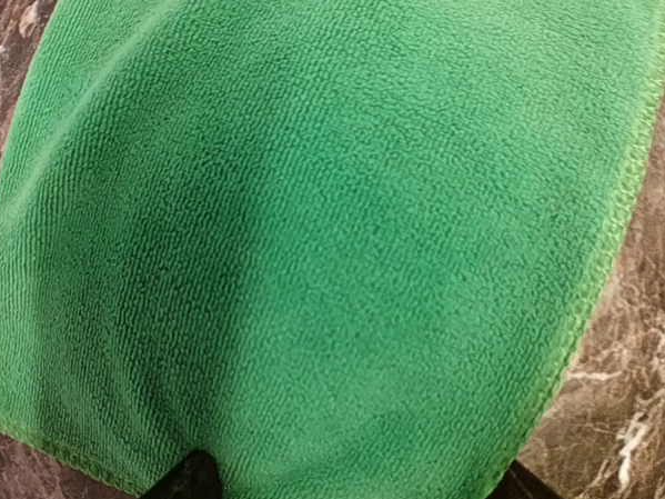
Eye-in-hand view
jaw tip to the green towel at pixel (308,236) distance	0.06 m
